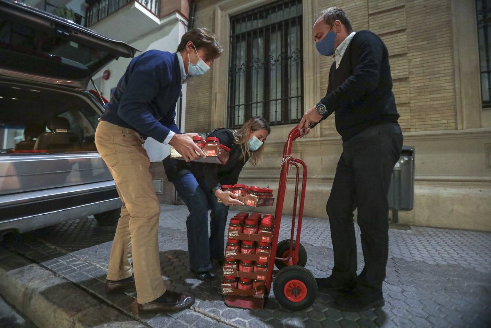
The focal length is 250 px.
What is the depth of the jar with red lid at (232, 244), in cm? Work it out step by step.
Endpoints: (226, 244), (240, 244)
Actual span ~ 9.8 cm
Apparent span = 240 - 226 = 14 px
Distance = focal length * actual span / apparent span = 250 * 9.8 / 14 = 175.0 cm
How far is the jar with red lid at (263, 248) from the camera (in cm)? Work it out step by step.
Endpoints: (255, 247), (270, 247)
Actual span ~ 9.7 cm
Apparent span = 270 - 255 = 15 px
Distance = focal length * actual span / apparent span = 250 * 9.7 / 15 = 161.7 cm
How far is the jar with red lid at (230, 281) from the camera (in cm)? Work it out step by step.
Endpoints: (222, 279), (237, 282)
Actual span ~ 10.1 cm
Apparent span = sqrt((237 - 222)**2 + (282 - 279)**2) = 15 px
Distance = focal length * actual span / apparent span = 250 * 10.1 / 15 = 168.3 cm
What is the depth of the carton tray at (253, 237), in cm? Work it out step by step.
Endpoints: (228, 234), (272, 237)
Actual span ~ 29.6 cm
Apparent span = sqrt((272 - 228)**2 + (237 - 234)**2) = 44 px
Distance = focal length * actual span / apparent span = 250 * 29.6 / 44 = 168.2 cm
